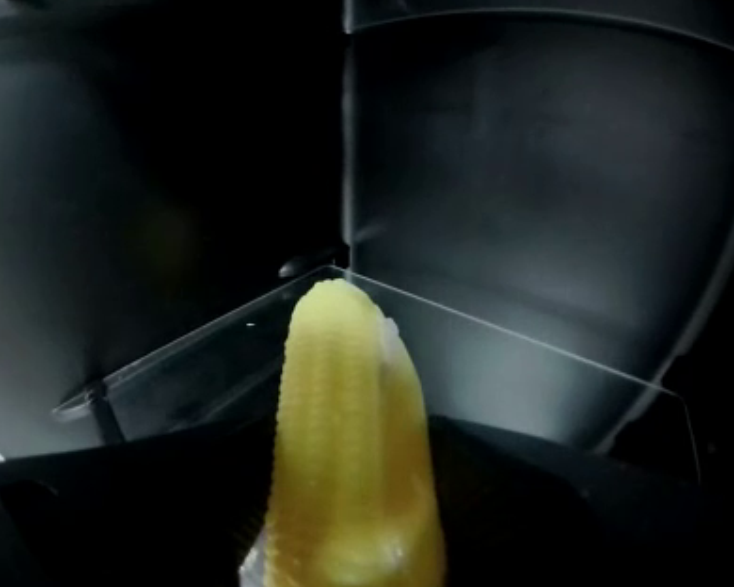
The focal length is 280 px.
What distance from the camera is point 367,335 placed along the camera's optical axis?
0.100 meters

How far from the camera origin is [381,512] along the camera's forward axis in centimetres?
7.2

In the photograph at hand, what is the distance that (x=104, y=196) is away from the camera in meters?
0.107

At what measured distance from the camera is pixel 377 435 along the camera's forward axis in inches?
3.29

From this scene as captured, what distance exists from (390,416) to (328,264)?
18.0cm

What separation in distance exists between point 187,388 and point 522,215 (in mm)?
252

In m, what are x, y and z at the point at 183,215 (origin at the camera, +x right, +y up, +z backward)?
(-0.108, 0.045, -0.146)

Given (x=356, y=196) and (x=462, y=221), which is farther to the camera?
(x=356, y=196)

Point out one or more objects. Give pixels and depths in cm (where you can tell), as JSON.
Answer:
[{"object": "corn", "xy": [347, 426], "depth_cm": 8.3}, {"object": "glass shelf", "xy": [531, 360]}]

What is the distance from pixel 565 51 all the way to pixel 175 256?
10.10 inches

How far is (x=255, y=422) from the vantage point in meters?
0.083

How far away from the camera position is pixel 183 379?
0.572 feet

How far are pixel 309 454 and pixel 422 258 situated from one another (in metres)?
0.164

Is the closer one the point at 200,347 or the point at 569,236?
the point at 569,236

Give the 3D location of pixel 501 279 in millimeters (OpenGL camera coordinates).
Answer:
(91, 9, -183)

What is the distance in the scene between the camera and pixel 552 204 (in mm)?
147

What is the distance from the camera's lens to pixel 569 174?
0.444ft

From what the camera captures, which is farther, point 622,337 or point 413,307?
point 413,307
